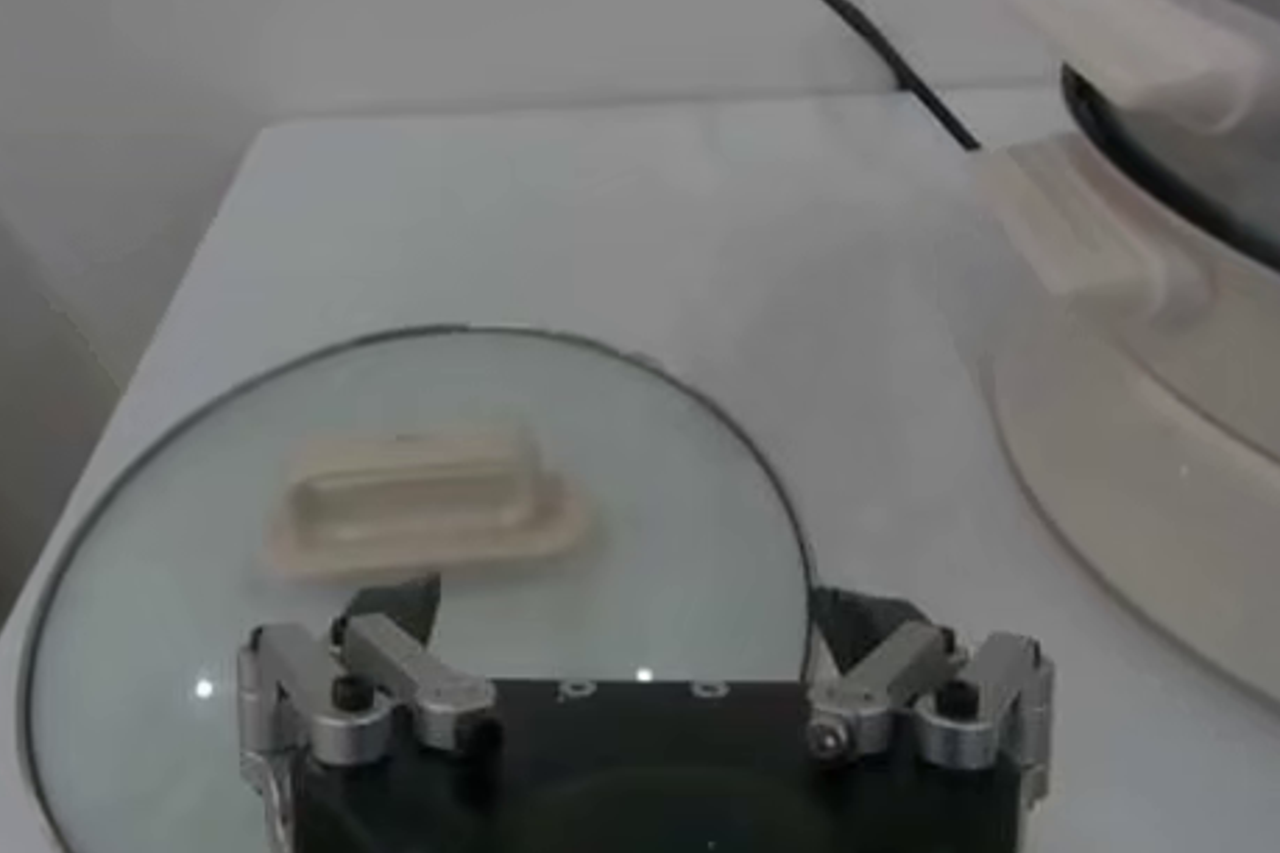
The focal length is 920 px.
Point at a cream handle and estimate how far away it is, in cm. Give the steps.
Position in the image: (422, 503)
Edge pixels: (270, 522), (575, 488)
Apparent span = √((575 - 270)² + (522 - 488)²) = 307 px
Real span ≈ 10.6 cm
Depth = focal length × real span / apparent span = 920 × 10.6 / 307 = 31.8 cm
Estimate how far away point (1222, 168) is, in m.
0.24
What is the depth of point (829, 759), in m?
0.14
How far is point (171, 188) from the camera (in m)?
0.66
